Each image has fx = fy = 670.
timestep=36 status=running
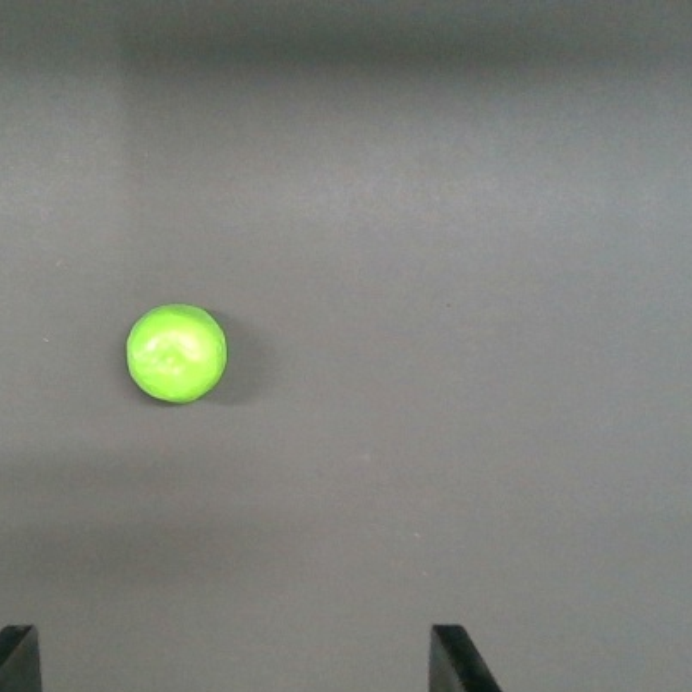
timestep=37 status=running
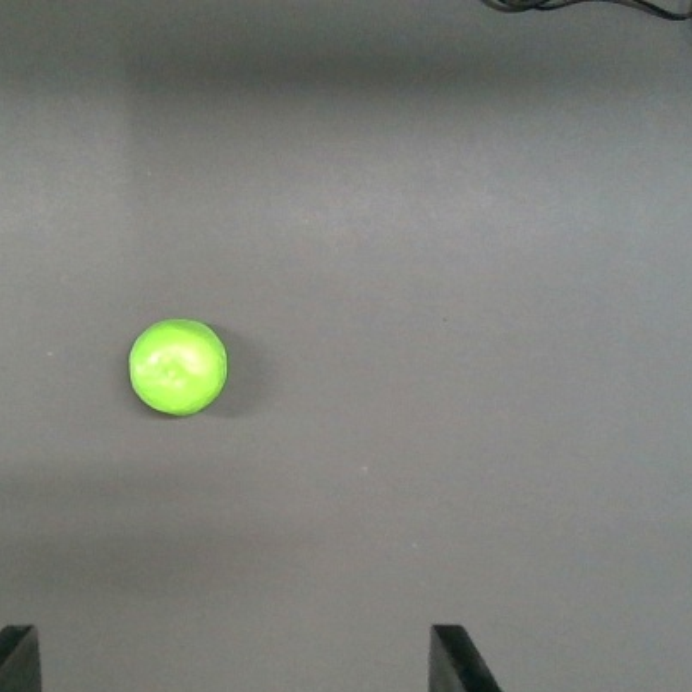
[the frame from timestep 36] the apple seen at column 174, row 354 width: 77 mm
